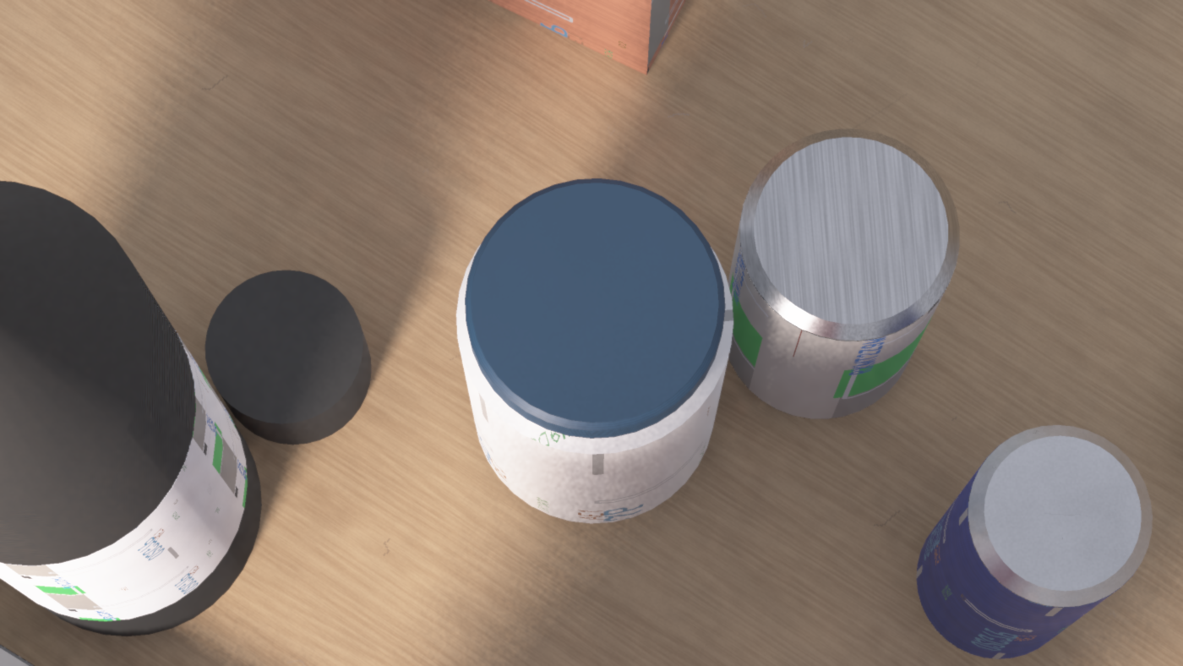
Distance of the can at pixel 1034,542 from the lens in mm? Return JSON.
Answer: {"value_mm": 763}
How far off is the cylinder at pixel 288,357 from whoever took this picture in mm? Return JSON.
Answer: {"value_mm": 877}
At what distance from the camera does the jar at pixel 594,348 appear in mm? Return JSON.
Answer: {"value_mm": 764}
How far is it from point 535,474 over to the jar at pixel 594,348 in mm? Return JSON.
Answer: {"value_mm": 81}
